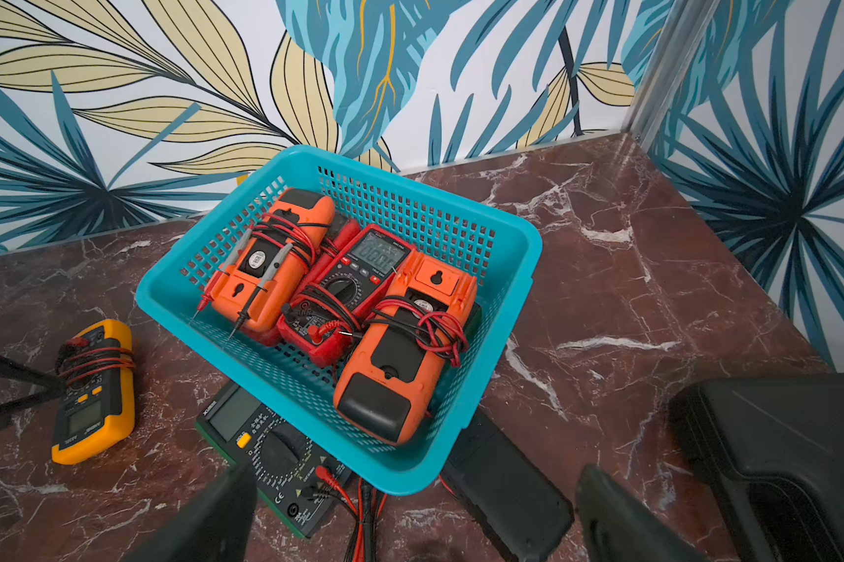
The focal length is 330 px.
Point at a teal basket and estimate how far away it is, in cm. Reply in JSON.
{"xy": [465, 232], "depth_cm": 38.6}
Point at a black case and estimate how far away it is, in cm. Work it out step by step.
Position in the image: (518, 506)
Endpoints: (475, 519), (533, 465)
Apparent span = sqrt((533 - 475)**2 + (519 - 465)**2) = 79 px
Physical span ~ 6.5 cm
Depth = focal length * physical span / apparent span = 330 * 6.5 / 79 = 27.2 cm
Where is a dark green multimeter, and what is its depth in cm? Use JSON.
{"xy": [251, 436], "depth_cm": 33.2}
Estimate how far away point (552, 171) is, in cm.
52.8
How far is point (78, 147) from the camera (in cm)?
47.6
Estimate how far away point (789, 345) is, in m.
0.353
